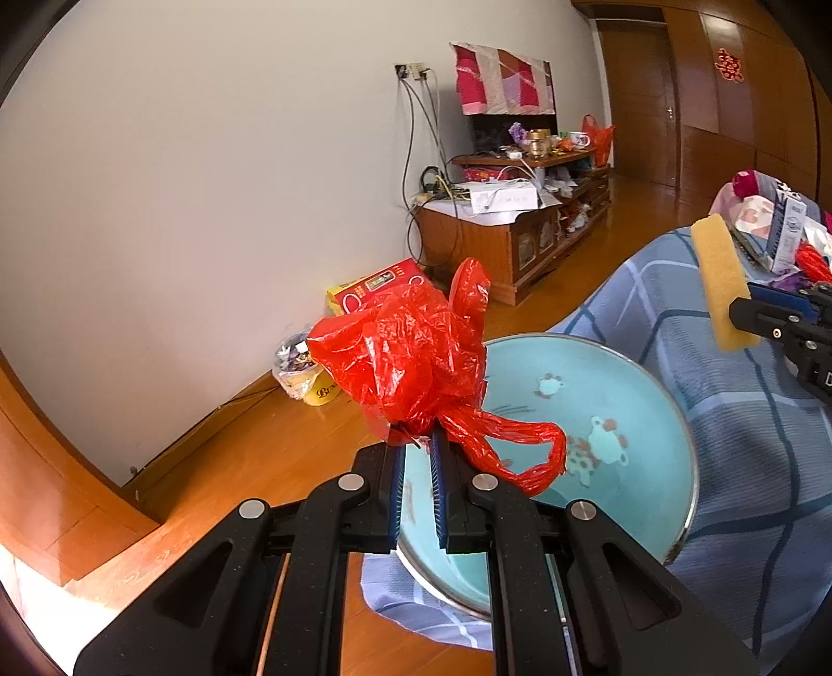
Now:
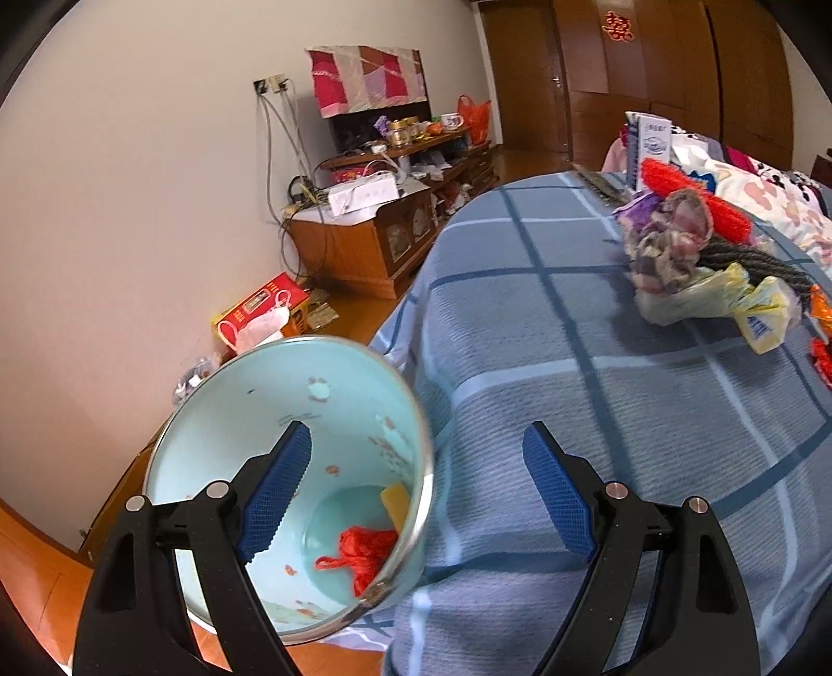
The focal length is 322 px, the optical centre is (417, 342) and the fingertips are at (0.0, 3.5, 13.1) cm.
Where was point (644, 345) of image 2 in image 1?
[791, 391]
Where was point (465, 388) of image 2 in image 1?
[708, 402]
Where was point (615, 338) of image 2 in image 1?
[777, 382]
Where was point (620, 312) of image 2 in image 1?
[776, 364]
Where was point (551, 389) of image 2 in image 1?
[756, 410]
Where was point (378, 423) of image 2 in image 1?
[593, 423]
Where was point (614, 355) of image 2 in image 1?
[779, 395]
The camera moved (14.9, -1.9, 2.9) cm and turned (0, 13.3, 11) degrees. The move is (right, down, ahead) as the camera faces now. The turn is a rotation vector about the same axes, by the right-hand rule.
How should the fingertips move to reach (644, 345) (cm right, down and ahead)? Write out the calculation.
Same point in image 1: (791, 391)
Lens distortion: too large to triangulate
Depth by eye ≈ 16.6 cm
Right of the camera ≈ 14.3 cm
Down from the camera ≈ 0.2 cm
Offset = (right, down, depth) - fingertips = (14.3, 0.2, 16.6) - (0.0, 3.5, 13.1) = (14.3, -3.3, 3.5) cm
Would closing now pinch that exact spot? no
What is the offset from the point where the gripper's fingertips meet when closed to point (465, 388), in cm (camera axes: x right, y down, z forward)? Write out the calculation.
Same point in image 1: (708, 402)
Lens distortion: too large to triangulate
Depth by eye ≈ 17.5 cm
Right of the camera = (x - centre x) * depth / focal length = (465 - 417) * 17.5 / 322 = 2.6 cm
Down from the camera = (y - centre y) * depth / focal length = (388 - 342) * 17.5 / 322 = 2.5 cm
Offset = (right, down, depth) - fingertips = (2.6, 2.5, 17.5) - (0.0, 3.5, 13.1) = (2.6, -1.0, 4.4) cm
Would closing now pinch that exact spot? no
